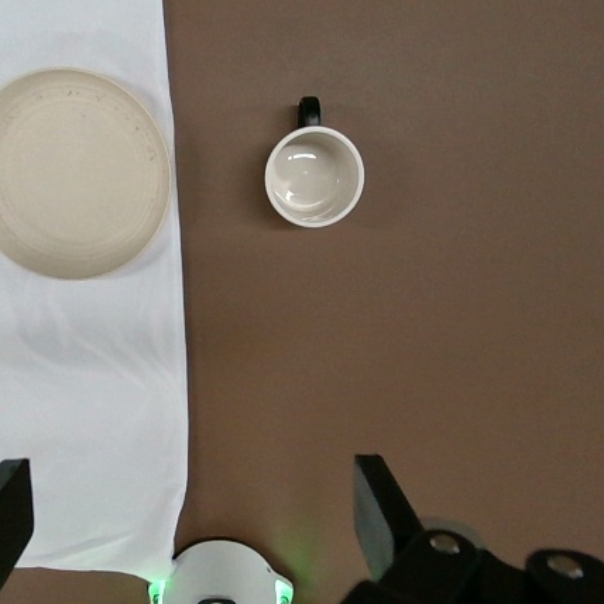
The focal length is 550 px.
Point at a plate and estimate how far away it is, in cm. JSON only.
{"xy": [67, 158], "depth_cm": 59.1}
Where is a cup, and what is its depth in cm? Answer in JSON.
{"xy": [315, 167], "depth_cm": 58.4}
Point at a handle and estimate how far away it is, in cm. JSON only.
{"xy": [308, 106], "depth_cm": 55.2}
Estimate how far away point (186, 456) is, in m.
0.674
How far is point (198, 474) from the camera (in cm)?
67.9
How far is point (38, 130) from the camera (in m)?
0.585
